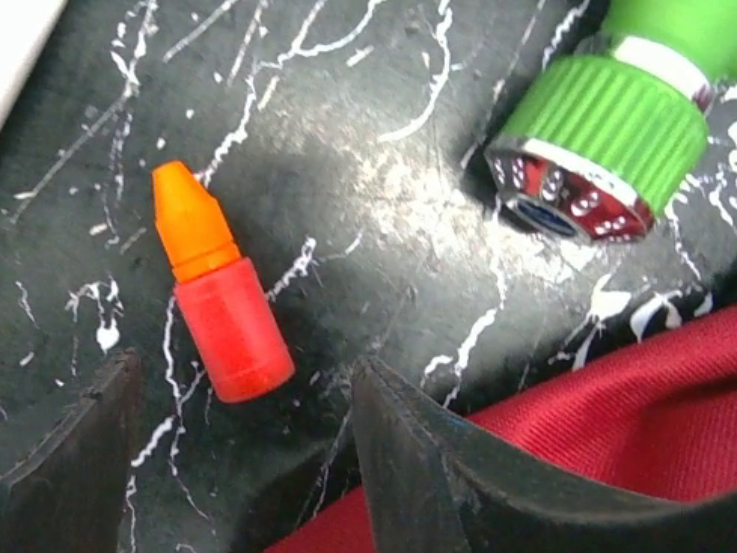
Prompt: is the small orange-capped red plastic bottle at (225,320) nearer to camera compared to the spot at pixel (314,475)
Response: yes

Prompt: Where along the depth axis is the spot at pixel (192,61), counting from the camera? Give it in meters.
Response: ~0.159m

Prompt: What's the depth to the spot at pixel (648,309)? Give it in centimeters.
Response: ~18.1cm

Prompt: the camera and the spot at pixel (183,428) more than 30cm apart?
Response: no

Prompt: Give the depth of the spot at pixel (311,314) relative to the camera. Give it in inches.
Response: ~6.7in

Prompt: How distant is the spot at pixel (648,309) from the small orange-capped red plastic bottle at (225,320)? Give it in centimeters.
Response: ~10.9cm

